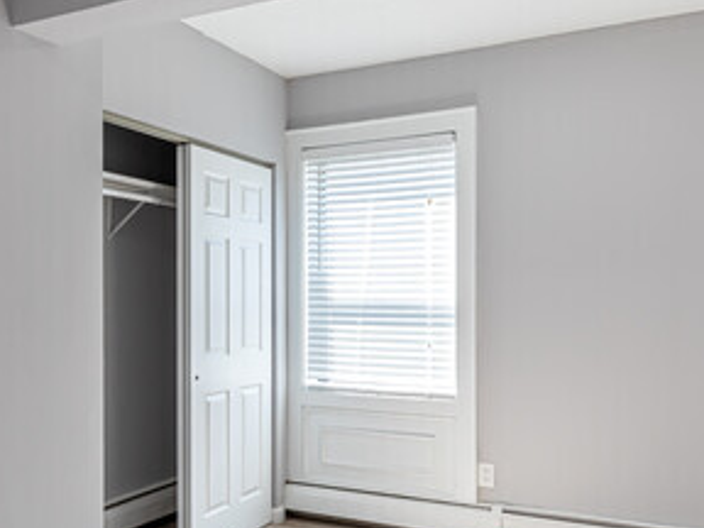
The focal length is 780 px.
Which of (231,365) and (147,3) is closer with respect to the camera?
(147,3)

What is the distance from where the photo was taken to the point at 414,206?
4.24 metres

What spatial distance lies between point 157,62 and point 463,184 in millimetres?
1647

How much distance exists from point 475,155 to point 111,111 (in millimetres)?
1864

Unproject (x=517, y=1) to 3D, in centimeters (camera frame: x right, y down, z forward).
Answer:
(70, -113, 354)

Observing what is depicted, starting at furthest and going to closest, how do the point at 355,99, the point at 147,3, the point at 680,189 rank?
the point at 355,99
the point at 680,189
the point at 147,3

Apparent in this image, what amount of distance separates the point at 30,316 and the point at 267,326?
1849 mm

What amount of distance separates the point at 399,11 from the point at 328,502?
8.52ft

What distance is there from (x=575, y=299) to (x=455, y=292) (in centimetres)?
59

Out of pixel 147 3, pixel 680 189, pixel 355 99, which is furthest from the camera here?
pixel 355 99

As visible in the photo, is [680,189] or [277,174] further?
[277,174]

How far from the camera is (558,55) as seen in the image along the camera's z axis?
3.99 meters

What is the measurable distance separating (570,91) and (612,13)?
40cm

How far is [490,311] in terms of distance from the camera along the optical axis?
407 centimetres

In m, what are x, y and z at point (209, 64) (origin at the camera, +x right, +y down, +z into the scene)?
(-0.71, -0.97, 3.85)

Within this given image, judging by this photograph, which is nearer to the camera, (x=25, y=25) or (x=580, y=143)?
(x=25, y=25)

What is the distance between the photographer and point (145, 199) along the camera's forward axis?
408cm

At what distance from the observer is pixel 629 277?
380cm

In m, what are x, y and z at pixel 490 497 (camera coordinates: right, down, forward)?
(0.70, 1.21, 4.03)

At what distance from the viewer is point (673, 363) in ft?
12.2

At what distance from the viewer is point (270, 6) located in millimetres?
3501

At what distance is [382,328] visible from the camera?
429 cm

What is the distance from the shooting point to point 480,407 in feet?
13.3
